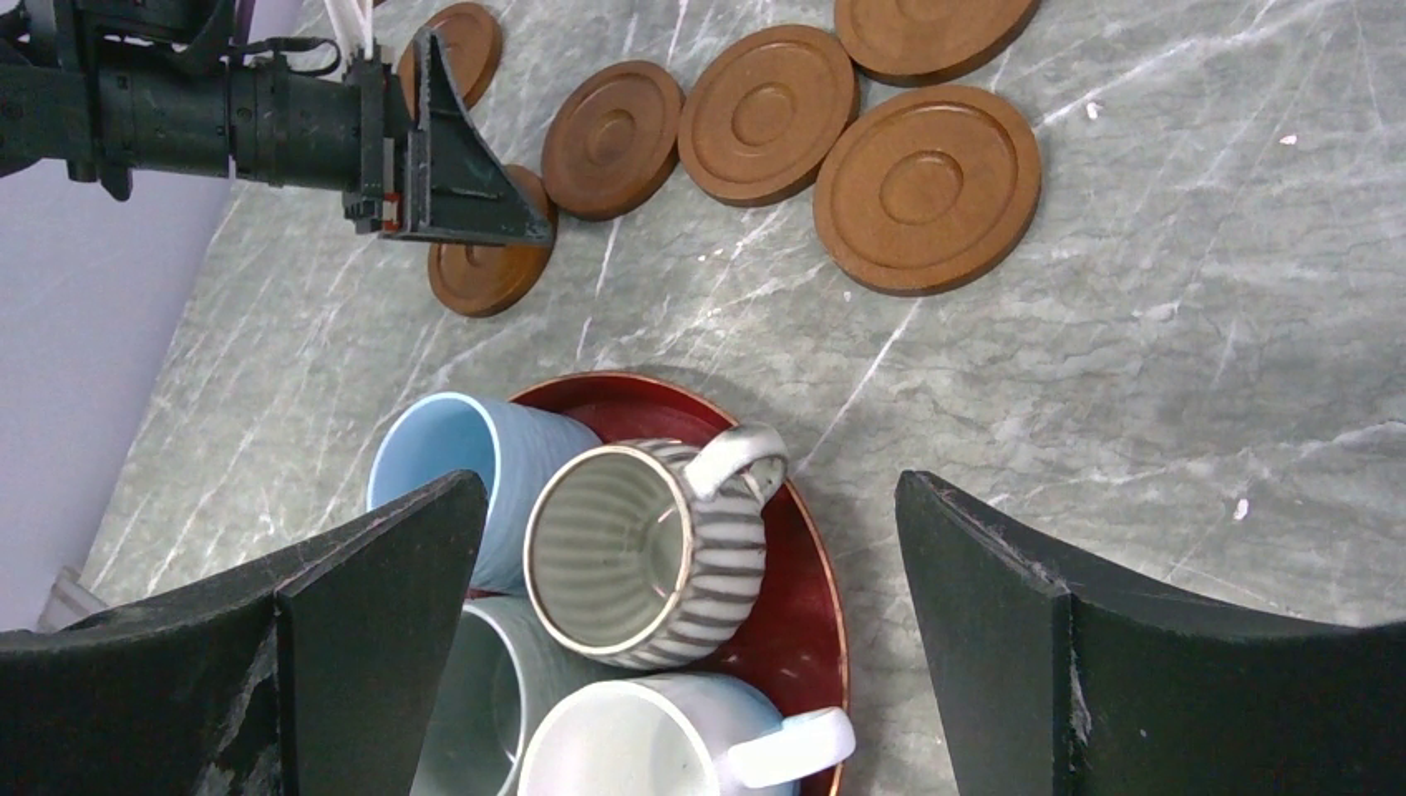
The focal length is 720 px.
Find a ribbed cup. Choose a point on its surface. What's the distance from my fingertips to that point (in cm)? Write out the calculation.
Where the fingertips would meet: pixel (688, 485), depth ≈ 14.9 cm
Ribbed cup: pixel (639, 556), depth ≈ 35.7 cm
Forward = object depth − fingertip depth = 35.7 − 14.9 = 20.8 cm
Right of the fingertips ≈ -3.2 cm
Down from the fingertips ≈ 6.1 cm
Straight-line distance = √(forward² + right² + down²) = √(20.8² + (-3.2)² + 6.1²) = 21.9 cm
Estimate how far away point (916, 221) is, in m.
0.352
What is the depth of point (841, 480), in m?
0.343
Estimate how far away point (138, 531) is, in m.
0.631
